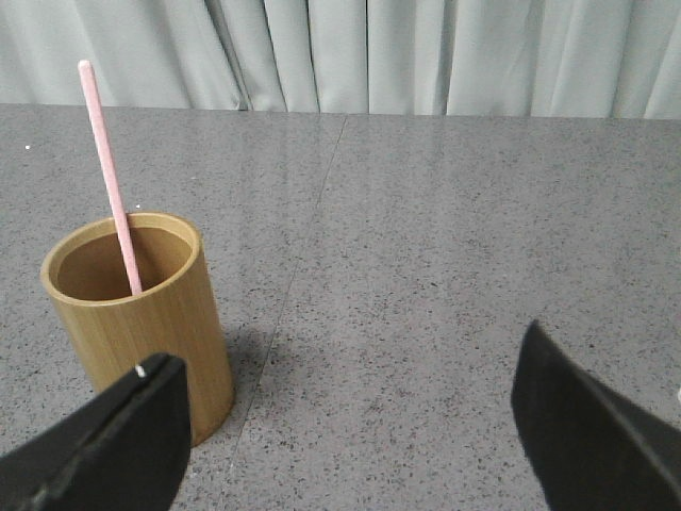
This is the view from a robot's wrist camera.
1. In this image, how far are the gripper's fingertips from the bamboo cylinder at <117, 329>?
[A] 30.1 cm
[B] 11.3 cm
[C] 18.4 cm
C
